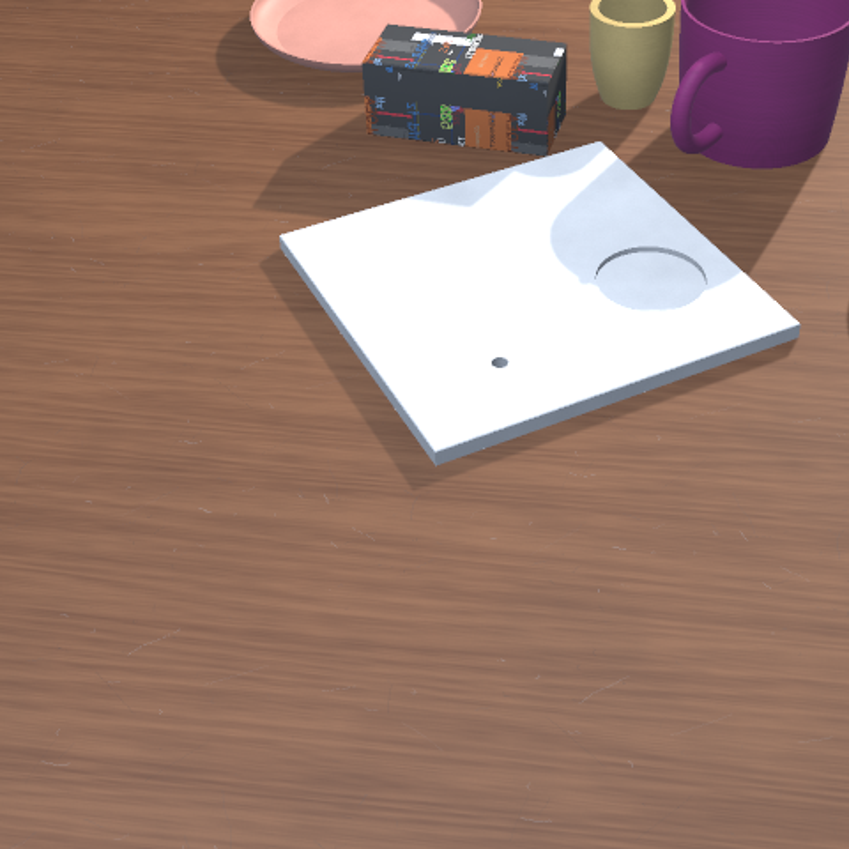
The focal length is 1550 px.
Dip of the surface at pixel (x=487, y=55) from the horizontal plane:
0 deg
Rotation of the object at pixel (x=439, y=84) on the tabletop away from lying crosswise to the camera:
17 deg
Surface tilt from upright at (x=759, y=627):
90 deg
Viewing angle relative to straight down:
49 deg
